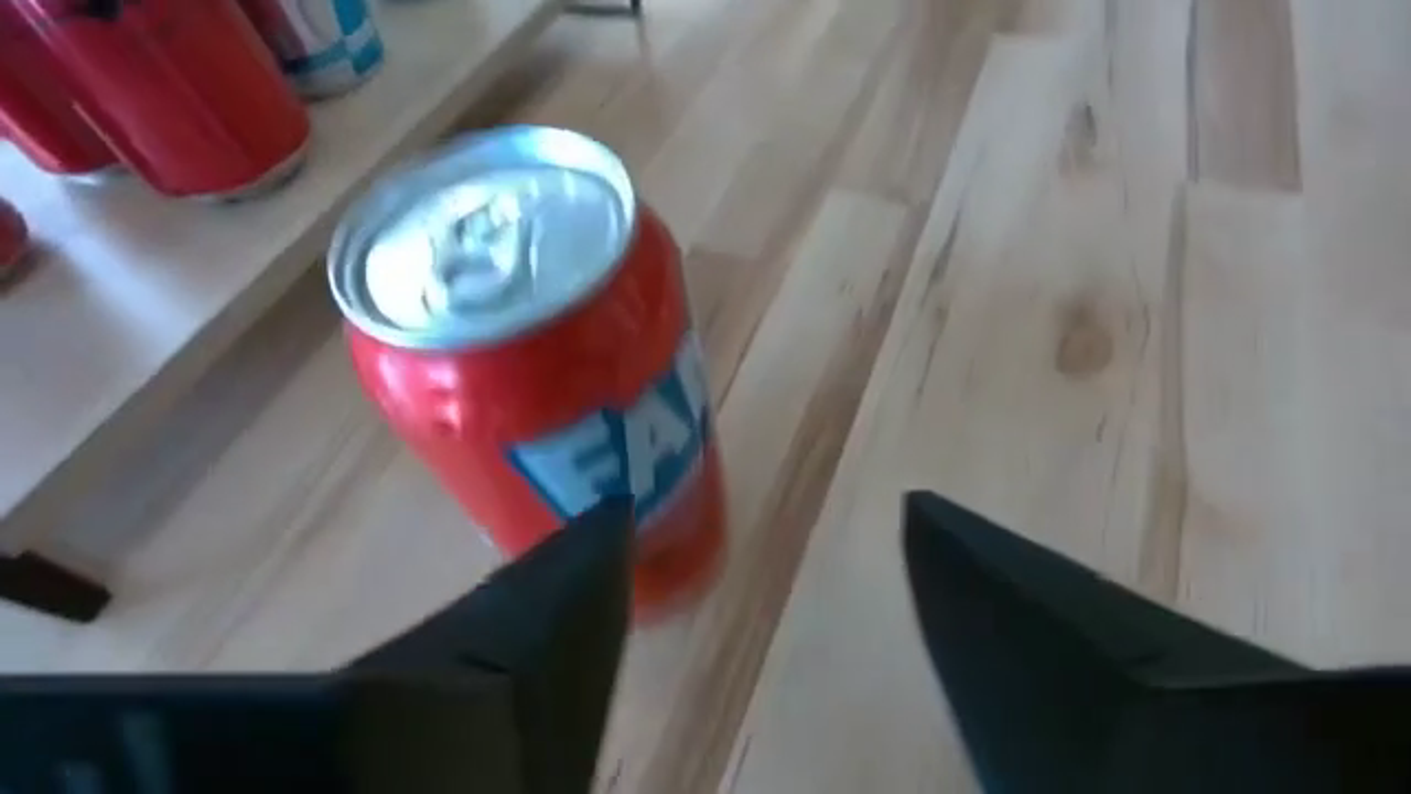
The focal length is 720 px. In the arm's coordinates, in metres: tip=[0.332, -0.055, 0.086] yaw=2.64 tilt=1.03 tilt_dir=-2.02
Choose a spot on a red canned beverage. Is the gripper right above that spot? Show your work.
Red canned beverage: pixel (508, 256)
Going straight down, the gripper lands at: (788, 716)
Error right in the image ~ -0.041 m
Error up in the image ~ 0.040 m
Image right, in the arm's axes = (cos(yaw), sin(yaw)) = (cos(2.64), sin(2.64)) = (-0.877, 0.481)
Image up, in the arm's axes = (-sin(yaw), cos(yaw)) = (-0.481, -0.877)
Move = error right * image right + error up * image up = -0.041 * (-0.877, 0.481) + 0.040 * (-0.481, -0.877) = (0.017, -0.055) m
New position = tip + move = (0.332, -0.055) + (0.017, -0.055) = (0.349, -0.110) m
Length of the move = sqrt(0.017**2 + (-0.055)**2) = 0.058 m
Lined up (within 0.02 m)? 0.058 >= 0.02, so no
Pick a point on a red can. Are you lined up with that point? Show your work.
Red can: pixel (168, 67)
Going straight down, the gripper lands at: (788, 716)
Error right in the image ~ -0.189 m
Error up in the image ~ 0.179 m
Image right, in the arm's axes = (cos(yaw), sin(yaw)) = (cos(2.64), sin(2.64)) = (-0.877, 0.481)
Image up, in the arm's axes = (-sin(yaw), cos(yaw)) = (-0.481, -0.877)
Move = error right * image right + error up * image up = -0.189 * (-0.877, 0.481) + 0.179 * (-0.481, -0.877) = (0.080, -0.248) m
New position = tip + move = (0.332, -0.055) + (0.080, -0.248) = (0.412, -0.303) m
Length of the move = sqrt(0.080**2 + (-0.248)**2) = 0.261 m
Lined up (within 0.02 m)? 0.261 >= 0.02, so no
